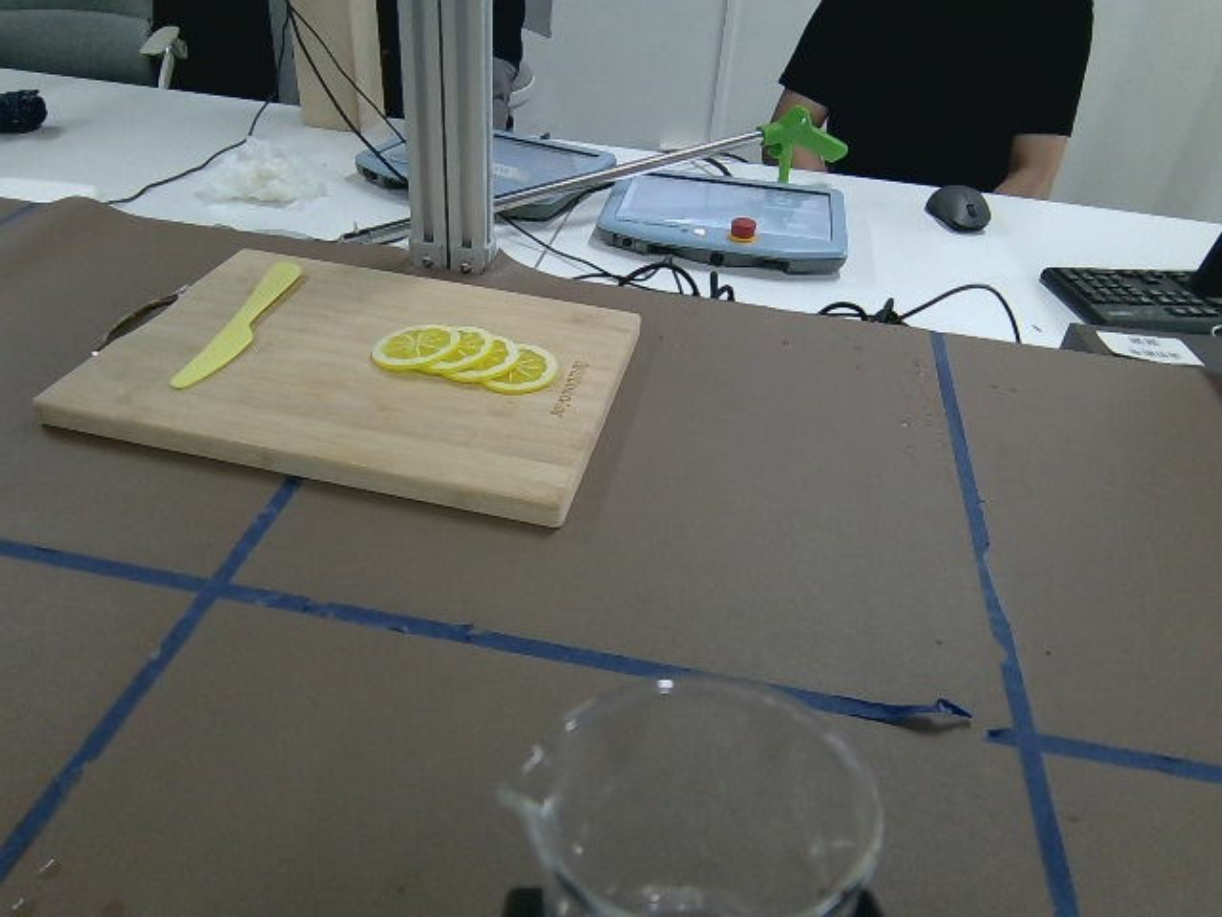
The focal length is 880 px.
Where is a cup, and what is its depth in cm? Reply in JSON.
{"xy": [697, 818], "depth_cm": 19.1}
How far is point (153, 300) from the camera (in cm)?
64.8
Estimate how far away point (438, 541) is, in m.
0.48
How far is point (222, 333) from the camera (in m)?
0.60
